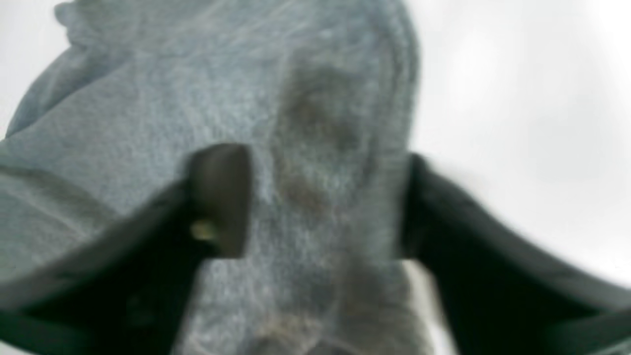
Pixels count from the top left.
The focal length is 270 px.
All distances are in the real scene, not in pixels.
[INFO] the spot at pixel [419, 110] / the spot at pixel [546, 187] distance: 2.0 in
[INFO] camera-to-spot at pixel [419, 110] distance: 4.2 in
[INFO] the spot at pixel [27, 18] camera depth: 10.6 in
[INFO] the spot at pixel [579, 117] observed depth: 3.5 in
